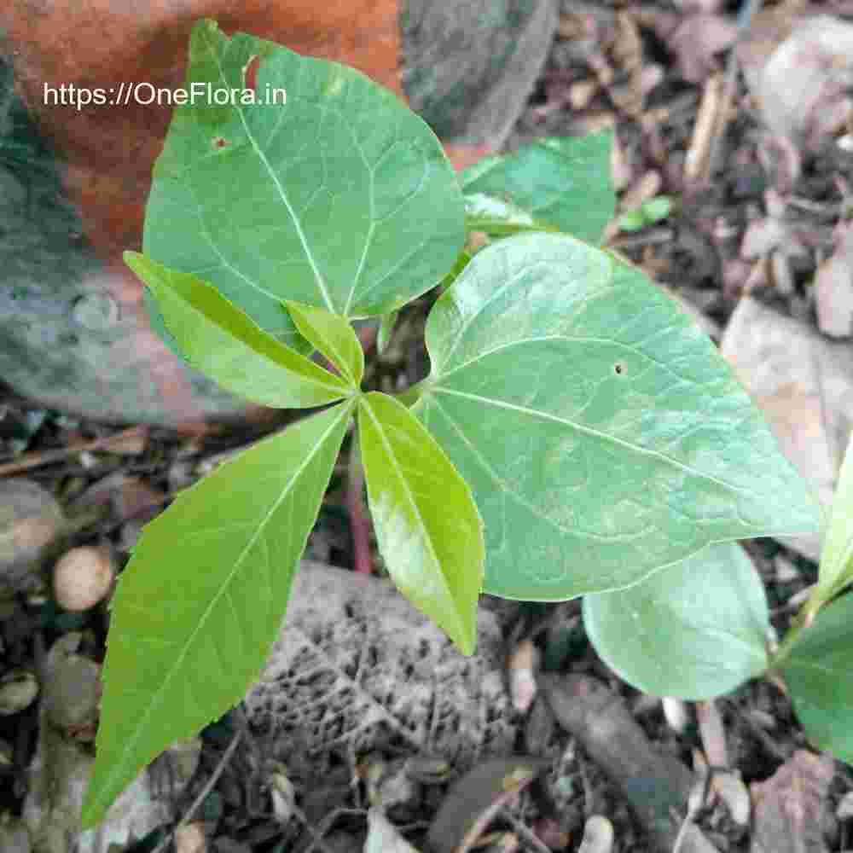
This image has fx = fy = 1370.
Which one's further back, the dead leaf fragment at (523, 676) or the green leaflet at (205, 596)?
=> the dead leaf fragment
